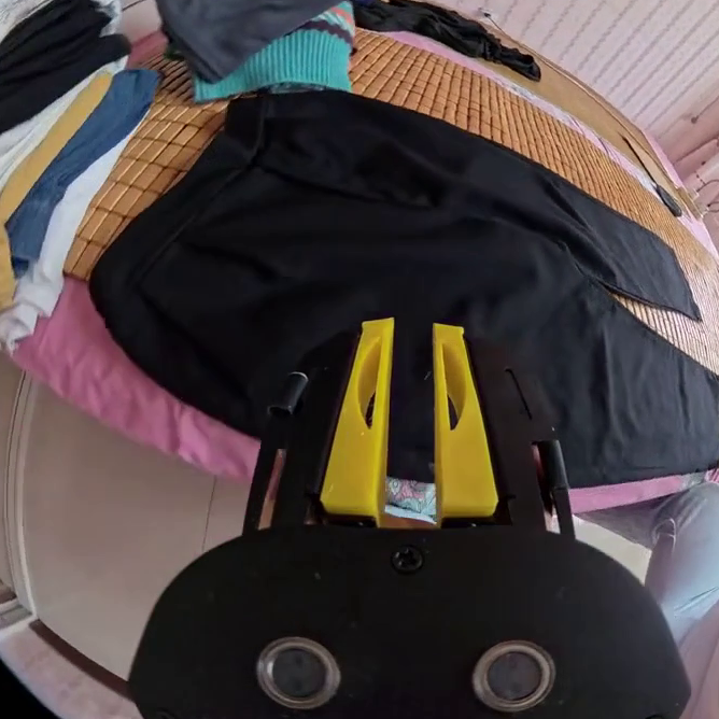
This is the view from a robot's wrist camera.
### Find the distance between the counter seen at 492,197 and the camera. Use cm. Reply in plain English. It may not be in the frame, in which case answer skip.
skip

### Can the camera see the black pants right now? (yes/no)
yes

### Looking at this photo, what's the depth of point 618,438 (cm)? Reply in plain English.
Depth: 30.6 cm.

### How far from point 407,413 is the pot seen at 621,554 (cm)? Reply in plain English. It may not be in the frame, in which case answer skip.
skip

